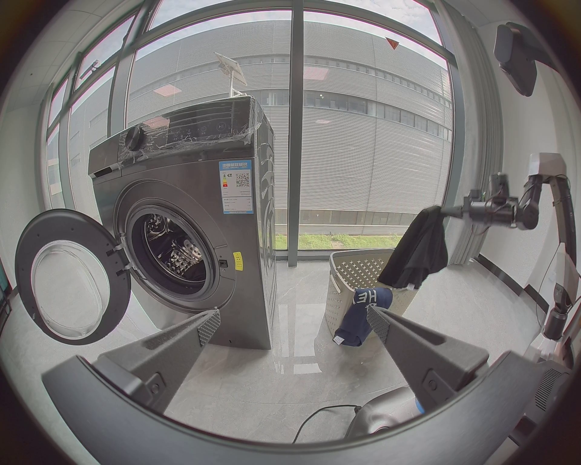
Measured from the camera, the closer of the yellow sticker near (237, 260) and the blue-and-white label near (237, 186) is the blue-and-white label.
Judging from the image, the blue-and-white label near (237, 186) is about 4.3 inches long.
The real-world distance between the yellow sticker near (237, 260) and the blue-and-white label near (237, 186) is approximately 6.9 inches.
